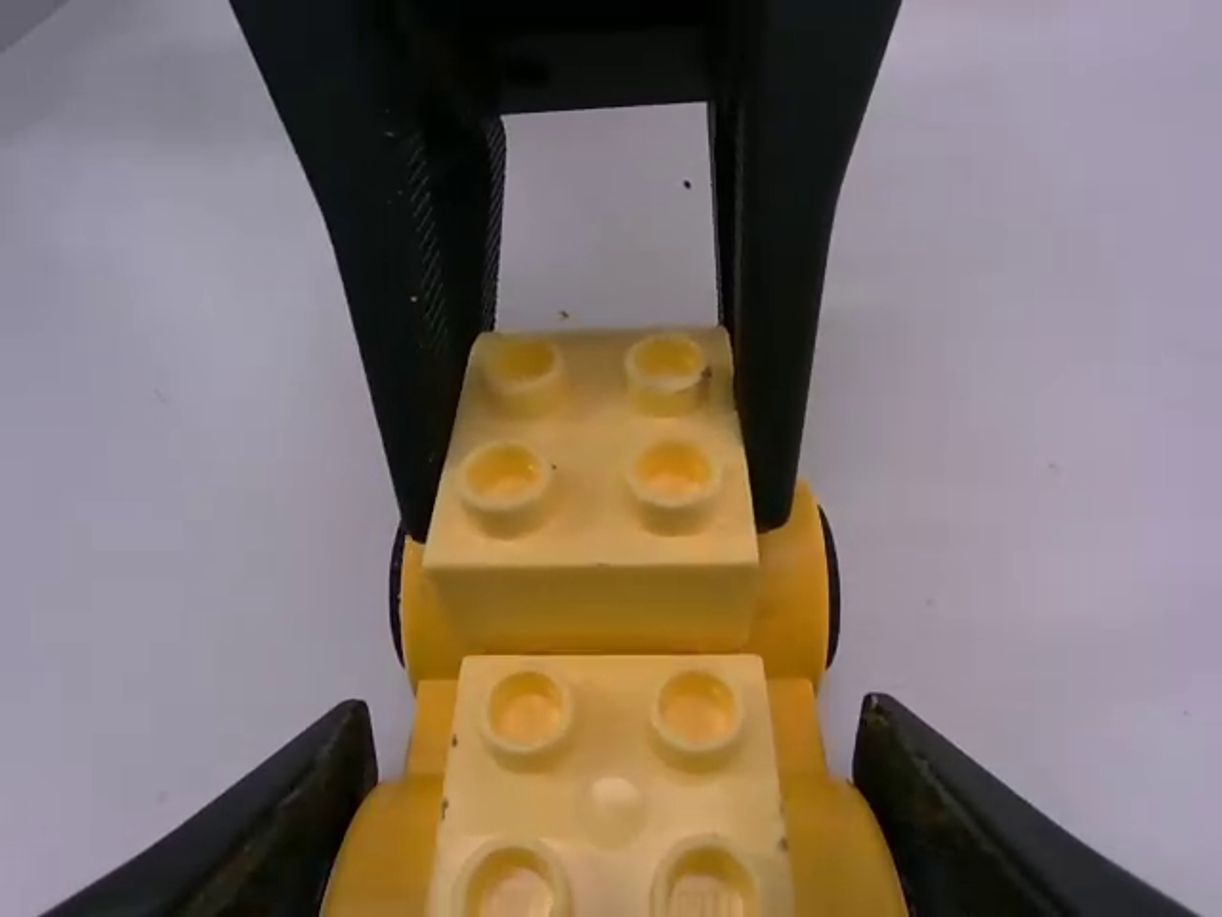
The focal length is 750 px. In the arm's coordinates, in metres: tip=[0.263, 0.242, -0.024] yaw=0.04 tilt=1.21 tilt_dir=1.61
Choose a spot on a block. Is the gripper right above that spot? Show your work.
Block: at (613, 788)
Going straight down, the gripper lands at: (618, 742)
Gap right in the picture ≈ -0.001 m
Gap up in the picture ≈ -0.014 m
Picture right, in the arm's axes = (cos(yaw), sin(yaw)) = (cos(0.04), sin(0.04)) = (0.999, 0.040)
Picture up, in the arm's axes = (-sin(yaw), cos(yaw)) = (-0.040, 0.999)
Move = gap right × picture right + gap up × picture up = -0.001 × (0.999, 0.040) + (-0.014) × (-0.040, 0.999) = (0.000, -0.014) m
Goal = tip + move = (0.263, 0.242) + (0.000, -0.014) = (0.263, 0.228) m
Length of the move = √(0.000² + (-0.014)²) = 0.014 m
Lined up (within 0.02 m)? 0.014 < 0.02, so yes
